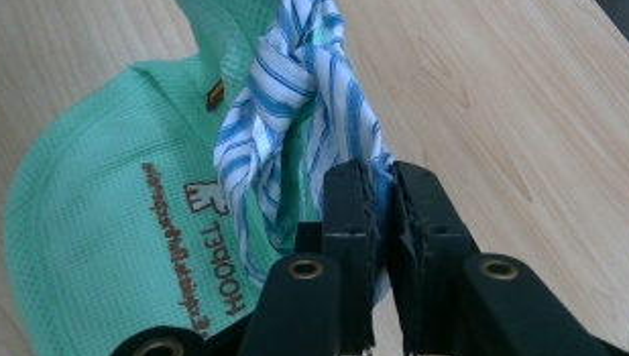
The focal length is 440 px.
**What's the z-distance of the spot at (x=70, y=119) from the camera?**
Estimated at 0.226 meters.

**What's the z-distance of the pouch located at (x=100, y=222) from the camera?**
Estimated at 0.209 meters.

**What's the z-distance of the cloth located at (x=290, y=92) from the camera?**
Estimated at 0.099 meters.

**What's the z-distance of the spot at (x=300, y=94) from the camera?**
Estimated at 0.099 meters.

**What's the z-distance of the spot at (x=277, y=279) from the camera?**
Estimated at 0.065 meters.

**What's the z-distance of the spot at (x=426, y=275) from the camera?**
Estimated at 0.072 meters.

